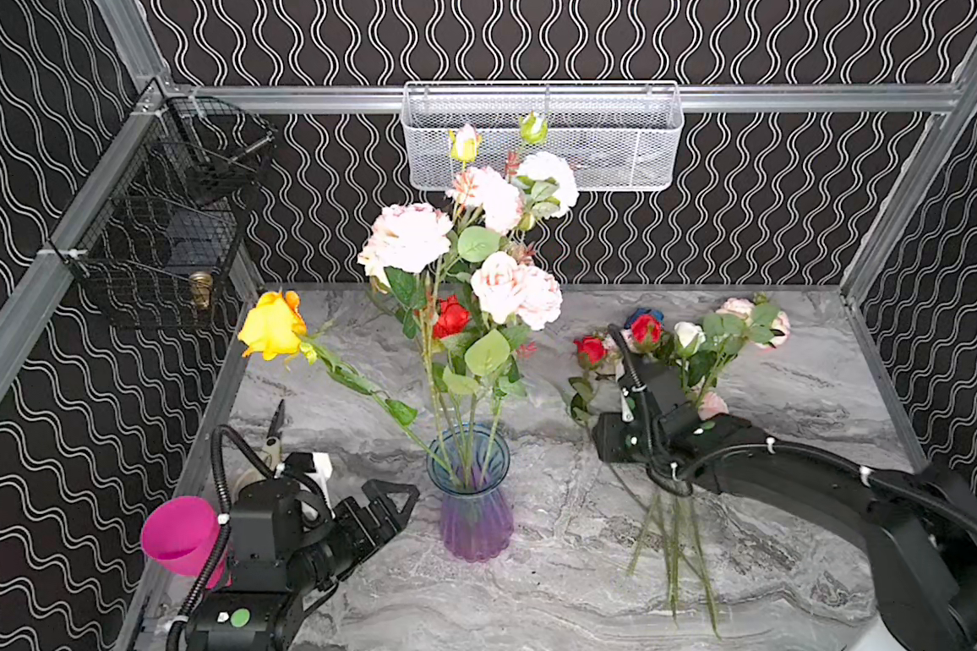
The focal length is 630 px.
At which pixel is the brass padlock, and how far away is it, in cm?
(202, 280), 83.4 cm
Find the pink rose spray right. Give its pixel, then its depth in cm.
(758, 319), 106.6 cm
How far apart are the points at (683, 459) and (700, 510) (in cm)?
30.4
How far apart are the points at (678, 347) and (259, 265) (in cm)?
80.6
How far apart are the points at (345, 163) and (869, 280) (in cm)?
99.4
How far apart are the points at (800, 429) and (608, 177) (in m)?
0.51
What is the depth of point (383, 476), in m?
0.97
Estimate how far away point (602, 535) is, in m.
0.91
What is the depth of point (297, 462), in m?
0.72
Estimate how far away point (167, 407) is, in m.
0.98
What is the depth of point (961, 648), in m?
0.45
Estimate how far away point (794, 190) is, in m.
1.10
